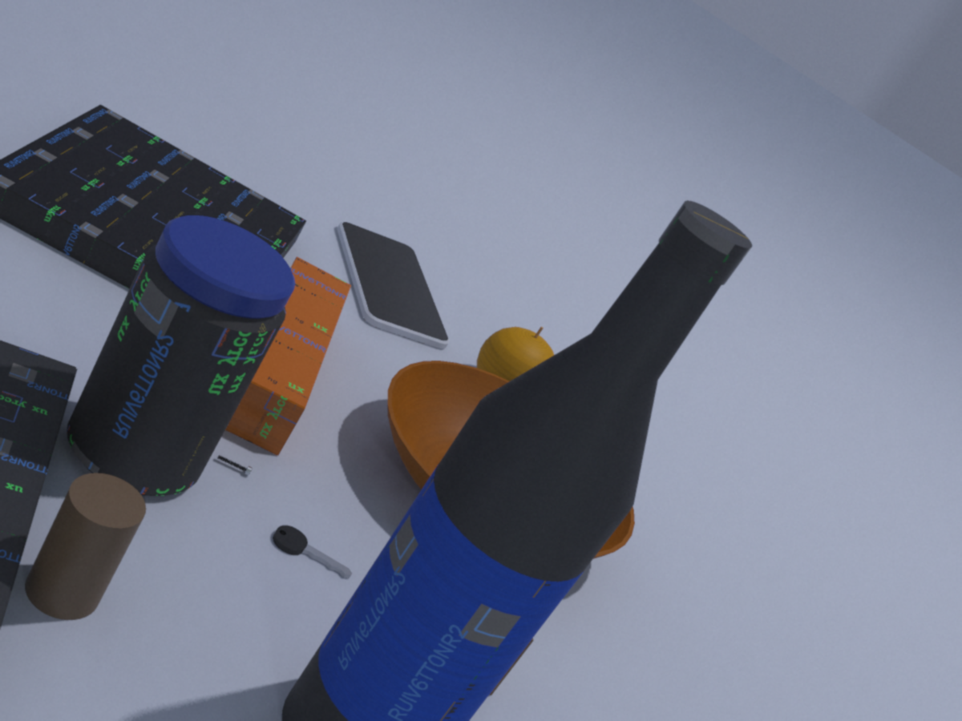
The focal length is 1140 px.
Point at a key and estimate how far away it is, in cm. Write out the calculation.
Position in the image: (300, 545)
Opposite edges: (275, 533), (350, 570)
Apparent span = sqrt((350 - 275)^2 + (570 - 533)^2) = 84 px
Physical span ≈ 4.7 cm
Distance = focal length * physical span / apparent span = 1140 * 4.7 / 84 = 63.8 cm
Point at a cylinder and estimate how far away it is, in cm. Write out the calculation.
Position in the image: (84, 546)
Opposite edges: (50, 615), (118, 478)
Apparent span = sqrt((118 - 50)^2 + (615 - 478)^2) = 153 px
Physical span ≈ 6.8 cm
Distance = focal length * physical span / apparent span = 1140 * 6.8 / 153 = 50.7 cm
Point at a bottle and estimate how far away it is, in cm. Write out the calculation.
Position in the image: (516, 505)
Opposite edges: (455, 437), (608, 538)
Apparent span = sqrt((608 - 455)^2 + (538 - 437)^2) = 183 px
Physical span ≈ 7.3 cm
Distance = focal length * physical span / apparent span = 1140 * 7.3 / 183 = 45.5 cm
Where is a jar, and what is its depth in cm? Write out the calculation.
Position in the image: (180, 355)
Opposite edges: (112, 325), (247, 387)
Apparent span = sqrt((247 - 112)^2 + (387 - 325)^2) = 149 px
Physical span ≈ 7.3 cm
Distance = focal length * physical span / apparent span = 1140 * 7.3 / 149 = 55.9 cm
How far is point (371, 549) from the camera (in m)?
0.670
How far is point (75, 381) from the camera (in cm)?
65.4
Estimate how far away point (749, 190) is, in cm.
214.9
